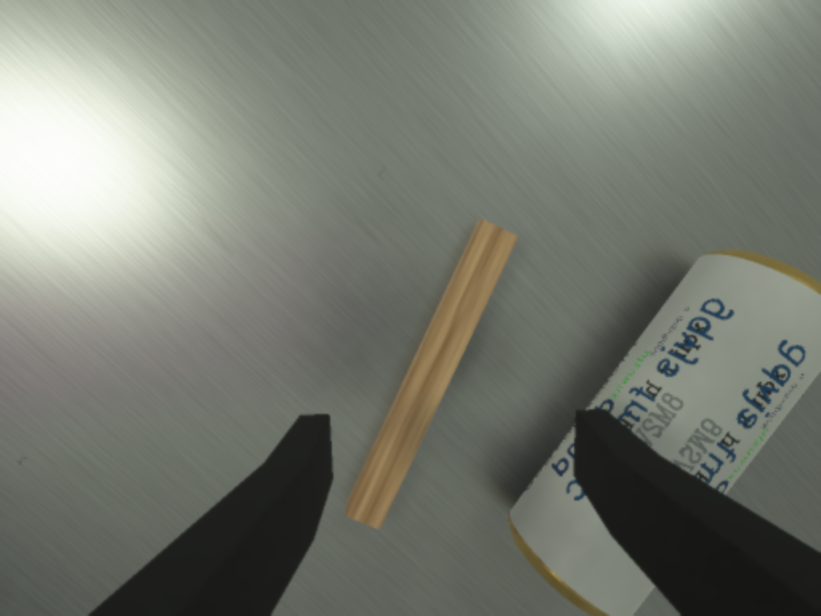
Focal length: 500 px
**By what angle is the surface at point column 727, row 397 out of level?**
About 17 deg.

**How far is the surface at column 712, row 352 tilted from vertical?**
About 49 deg.

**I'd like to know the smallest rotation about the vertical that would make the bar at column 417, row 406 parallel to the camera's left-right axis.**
About 65 deg.

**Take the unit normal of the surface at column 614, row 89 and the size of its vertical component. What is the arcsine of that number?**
About 90 deg.

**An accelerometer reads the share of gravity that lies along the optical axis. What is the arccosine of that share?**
About 7 deg.

